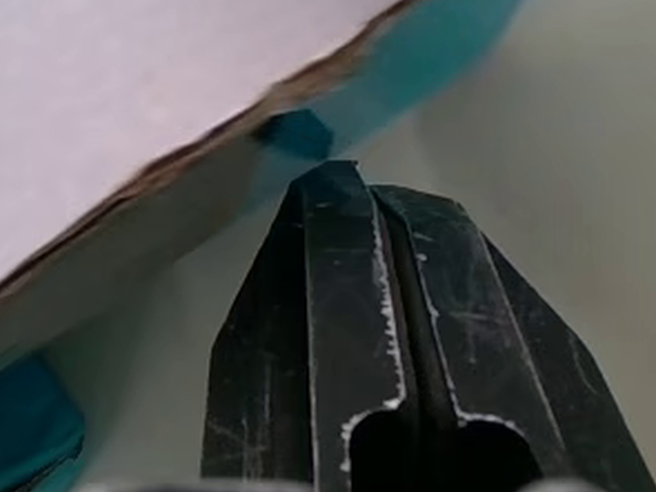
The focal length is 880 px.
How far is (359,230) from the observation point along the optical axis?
7.5 cm

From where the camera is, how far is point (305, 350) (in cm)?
6.6

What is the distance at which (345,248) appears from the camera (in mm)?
73

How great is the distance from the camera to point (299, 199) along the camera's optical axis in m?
0.078

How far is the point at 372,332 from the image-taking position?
0.066 meters

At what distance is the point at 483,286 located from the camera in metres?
0.073

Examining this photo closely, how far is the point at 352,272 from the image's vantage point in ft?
0.232

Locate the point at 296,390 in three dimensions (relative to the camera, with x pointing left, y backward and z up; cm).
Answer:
(0.2, -6.4, -1.0)

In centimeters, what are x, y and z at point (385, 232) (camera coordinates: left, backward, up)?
(-0.5, -7.6, 0.1)

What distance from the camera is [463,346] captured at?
0.068 m

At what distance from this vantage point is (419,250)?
2.98 inches
